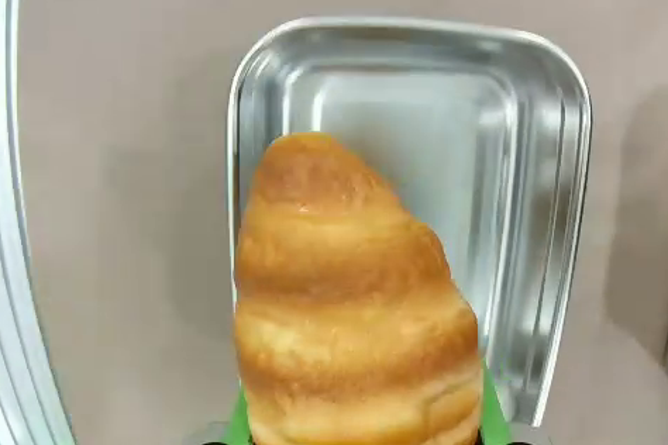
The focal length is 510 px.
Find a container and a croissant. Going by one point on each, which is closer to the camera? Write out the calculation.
Container: at (534, 220), depth ≈ 20.8 cm
Croissant: at (354, 347), depth ≈ 9.2 cm
Comparison: 9.2 < 20.8
Closer: croissant
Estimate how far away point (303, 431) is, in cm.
9.4
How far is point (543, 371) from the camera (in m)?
0.201
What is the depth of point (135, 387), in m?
0.256
